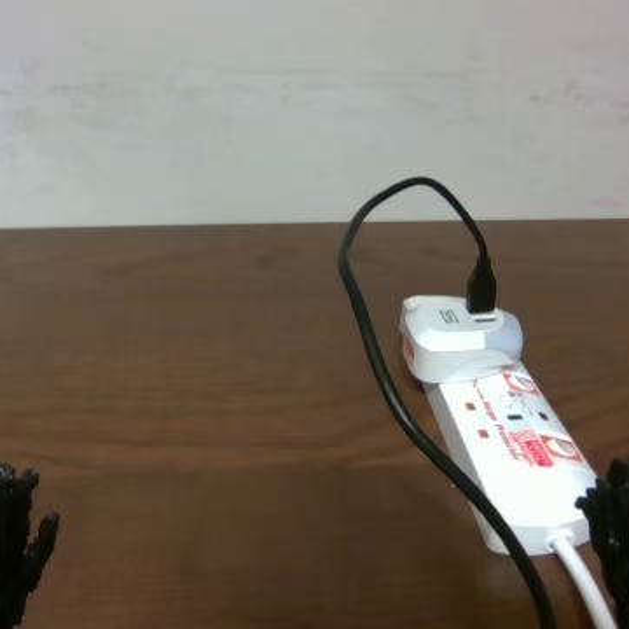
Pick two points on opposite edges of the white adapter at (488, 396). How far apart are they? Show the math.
True size ≈ 15.2 cm
Endpoints: (438, 297), (559, 538)
Apparent size = √((559 − 438)² + (538 − 297)²) = 270 px
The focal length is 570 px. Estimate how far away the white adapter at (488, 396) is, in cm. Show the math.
Depth = focal length × true size / apparent size = 570 × 15.2 / 270 = 32.1 cm
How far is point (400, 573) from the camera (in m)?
0.26
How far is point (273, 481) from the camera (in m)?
0.31
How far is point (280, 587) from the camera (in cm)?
25.6
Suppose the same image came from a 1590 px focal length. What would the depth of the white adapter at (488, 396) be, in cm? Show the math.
Depth = focal length × true size / apparent size = 1590 × 15.2 / 270 = 89.5 cm
